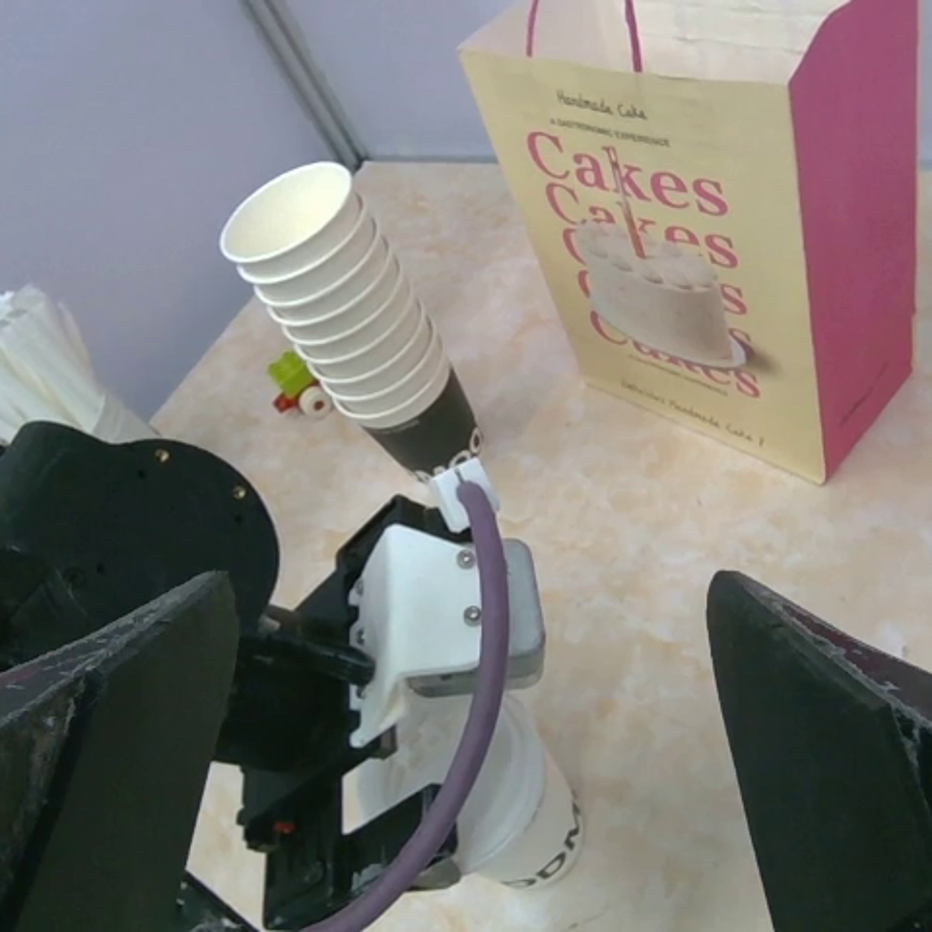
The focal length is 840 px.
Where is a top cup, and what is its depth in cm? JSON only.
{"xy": [296, 218], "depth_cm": 51.1}
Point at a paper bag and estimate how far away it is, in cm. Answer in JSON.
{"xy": [701, 121], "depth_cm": 37.8}
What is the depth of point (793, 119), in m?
0.35
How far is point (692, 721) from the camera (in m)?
0.48
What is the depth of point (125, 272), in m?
0.87
